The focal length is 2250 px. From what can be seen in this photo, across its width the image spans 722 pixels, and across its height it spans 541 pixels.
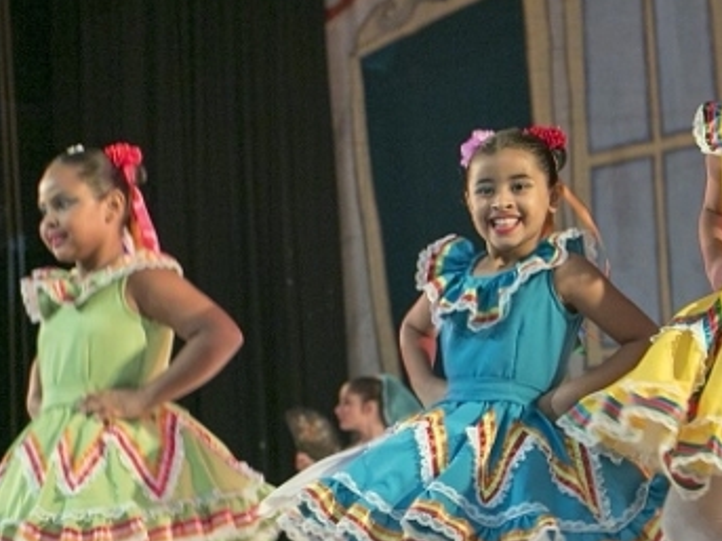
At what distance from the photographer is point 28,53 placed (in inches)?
324

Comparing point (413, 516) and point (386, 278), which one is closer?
point (413, 516)

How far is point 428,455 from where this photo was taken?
3.53 m

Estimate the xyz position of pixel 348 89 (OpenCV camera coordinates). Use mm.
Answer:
(-44, -624, 7782)

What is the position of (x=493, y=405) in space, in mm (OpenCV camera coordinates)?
(213, 217, 3610)

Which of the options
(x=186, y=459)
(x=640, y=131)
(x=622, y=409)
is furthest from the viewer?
(x=640, y=131)

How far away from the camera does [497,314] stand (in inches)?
144

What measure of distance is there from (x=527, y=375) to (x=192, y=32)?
4.51m

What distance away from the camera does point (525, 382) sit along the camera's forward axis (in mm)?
3618

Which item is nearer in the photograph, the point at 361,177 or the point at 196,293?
the point at 196,293

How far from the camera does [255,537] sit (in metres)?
4.11

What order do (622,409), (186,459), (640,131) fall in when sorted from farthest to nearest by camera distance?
(640,131)
(186,459)
(622,409)

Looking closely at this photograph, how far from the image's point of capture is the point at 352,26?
25.5 feet

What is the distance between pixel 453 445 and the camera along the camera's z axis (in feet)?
11.6

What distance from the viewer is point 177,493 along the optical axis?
400 centimetres

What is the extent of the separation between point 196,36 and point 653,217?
192 centimetres

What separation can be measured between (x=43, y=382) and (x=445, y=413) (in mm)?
938

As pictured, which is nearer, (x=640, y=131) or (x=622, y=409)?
(x=622, y=409)

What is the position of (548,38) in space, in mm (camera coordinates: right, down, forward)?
(595, -735, 7185)

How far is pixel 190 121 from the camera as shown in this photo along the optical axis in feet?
25.9

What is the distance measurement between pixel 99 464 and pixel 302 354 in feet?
12.5

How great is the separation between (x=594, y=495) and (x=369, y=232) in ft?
14.0

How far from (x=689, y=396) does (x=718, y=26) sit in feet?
11.6
